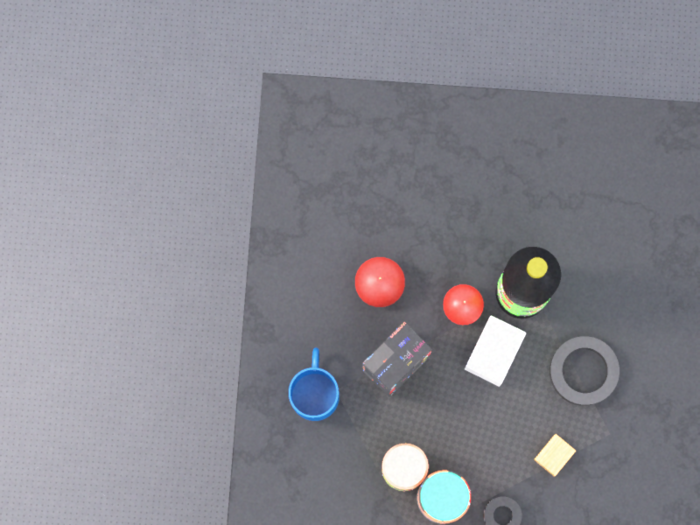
- Estimate depth: the surface at (501, 503).
1. 12.57 meters
2. 3.25 meters
3. 6.39 meters
- 2
- Estimate depth: the surface at (377, 257).
1. 5.61 meters
2. 3.27 meters
- 2
- Estimate depth: the can @ (404, 466).
1. 19.70 meters
2. 3.17 meters
3. 5.82 meters
4. 10.71 meters
- 2
- Estimate depth: the mug @ (314, 392).
1. 1.47 meters
2. 2.20 meters
3. 0.99 meters
4. 3.29 meters
- 4
- Estimate depth: the jar @ (444, 497).
1. 6.61 meters
2. 3.14 meters
- 2
- Estimate depth: the surface at (551, 465).
1. 6.16 meters
2. 3.25 meters
- 2
- Check if the surface at (129, 59) is closer to camera than the surface at (343, 517).
1. Yes
2. No
- 2
